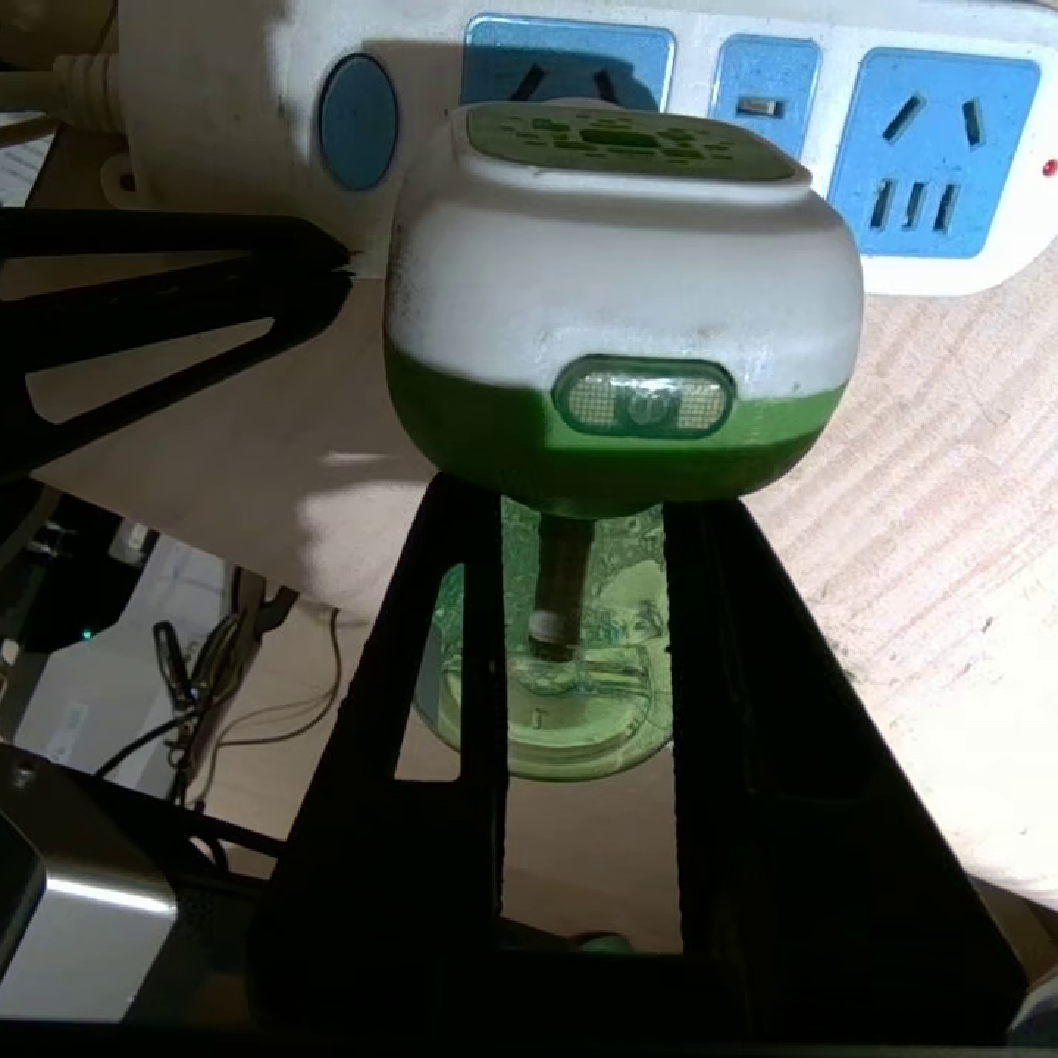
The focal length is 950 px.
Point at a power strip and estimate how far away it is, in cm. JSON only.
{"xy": [929, 97], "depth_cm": 16.7}
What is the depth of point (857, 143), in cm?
16.9
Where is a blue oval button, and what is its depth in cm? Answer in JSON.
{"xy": [360, 97], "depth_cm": 15.5}
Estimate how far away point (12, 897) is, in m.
0.36
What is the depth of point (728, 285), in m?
0.09
